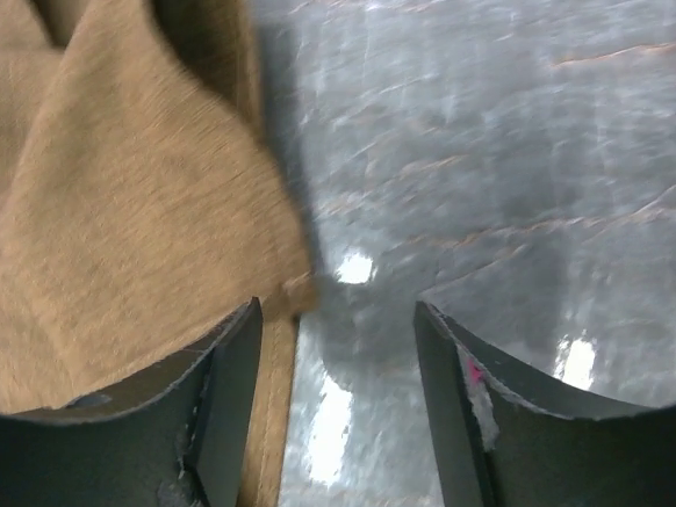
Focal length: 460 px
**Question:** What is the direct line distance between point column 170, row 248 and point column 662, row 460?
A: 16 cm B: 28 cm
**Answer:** A

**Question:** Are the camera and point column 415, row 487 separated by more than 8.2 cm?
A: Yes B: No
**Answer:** A

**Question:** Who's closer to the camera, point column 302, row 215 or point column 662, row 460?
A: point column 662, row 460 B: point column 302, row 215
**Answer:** A

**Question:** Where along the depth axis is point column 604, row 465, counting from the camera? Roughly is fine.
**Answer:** 5 cm

